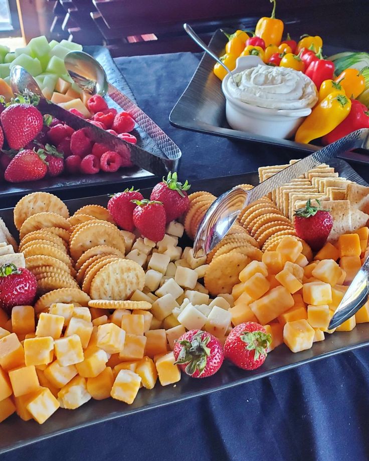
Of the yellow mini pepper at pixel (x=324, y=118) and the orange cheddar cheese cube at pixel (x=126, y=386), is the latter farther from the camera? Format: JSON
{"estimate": false}
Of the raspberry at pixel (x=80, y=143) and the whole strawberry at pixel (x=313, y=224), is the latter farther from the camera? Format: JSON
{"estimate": false}
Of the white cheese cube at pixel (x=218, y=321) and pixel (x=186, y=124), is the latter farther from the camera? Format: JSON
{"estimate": true}
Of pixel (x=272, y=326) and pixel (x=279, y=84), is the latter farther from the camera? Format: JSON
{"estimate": true}
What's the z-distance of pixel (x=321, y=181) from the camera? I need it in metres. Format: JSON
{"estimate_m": 0.647}
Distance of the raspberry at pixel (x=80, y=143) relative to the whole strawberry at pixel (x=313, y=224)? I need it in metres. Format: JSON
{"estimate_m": 0.267}
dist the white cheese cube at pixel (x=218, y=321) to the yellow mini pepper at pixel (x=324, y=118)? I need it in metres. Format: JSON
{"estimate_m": 0.355}
